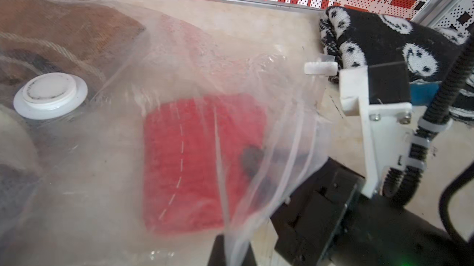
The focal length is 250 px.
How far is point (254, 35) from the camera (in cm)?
43.1
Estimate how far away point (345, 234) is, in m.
0.16
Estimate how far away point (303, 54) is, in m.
0.44
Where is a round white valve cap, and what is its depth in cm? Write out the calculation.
Pixel: (54, 93)
Endpoints: (45, 74), (54, 117)
Size in pixels = √((54 − 45)² + (117 − 74)²) = 44 px
Real size ≈ 4.4 cm
Depth = focal length × real size ÷ size in pixels = 250 × 4.4 ÷ 44 = 25.0 cm
